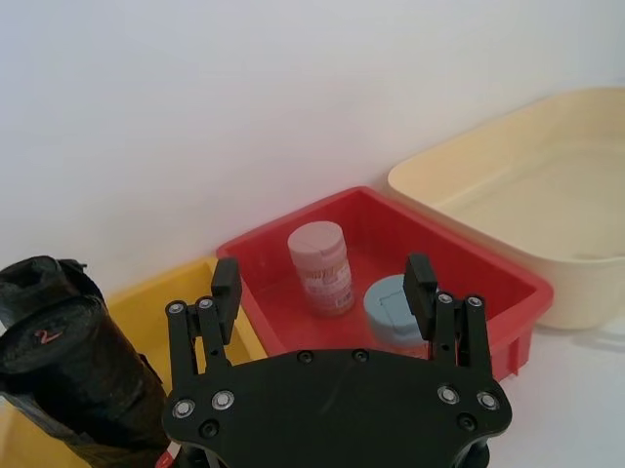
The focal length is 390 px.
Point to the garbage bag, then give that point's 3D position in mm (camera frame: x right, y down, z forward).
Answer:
(70, 362), at (-99, 52, 157)

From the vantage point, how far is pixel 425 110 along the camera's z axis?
0.477 metres

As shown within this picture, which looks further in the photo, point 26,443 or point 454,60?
point 454,60

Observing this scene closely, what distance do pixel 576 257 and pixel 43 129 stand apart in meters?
0.491

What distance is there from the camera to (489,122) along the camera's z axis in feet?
1.739

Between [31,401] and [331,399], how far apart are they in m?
0.124

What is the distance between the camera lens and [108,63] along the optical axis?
29.9 centimetres

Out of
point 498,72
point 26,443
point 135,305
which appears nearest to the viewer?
point 26,443

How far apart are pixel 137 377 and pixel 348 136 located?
1.089 ft

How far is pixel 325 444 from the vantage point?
0.302ft

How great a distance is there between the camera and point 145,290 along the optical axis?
1.188ft

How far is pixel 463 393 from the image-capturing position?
0.104 metres

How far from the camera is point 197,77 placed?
1.099ft

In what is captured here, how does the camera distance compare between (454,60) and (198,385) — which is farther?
(454,60)

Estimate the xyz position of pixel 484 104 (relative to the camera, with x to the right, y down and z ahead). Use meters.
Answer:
(0.239, -0.180, 0.526)

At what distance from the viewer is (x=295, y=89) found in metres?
0.383

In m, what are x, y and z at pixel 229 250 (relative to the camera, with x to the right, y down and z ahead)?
(-0.085, 0.015, 0.396)
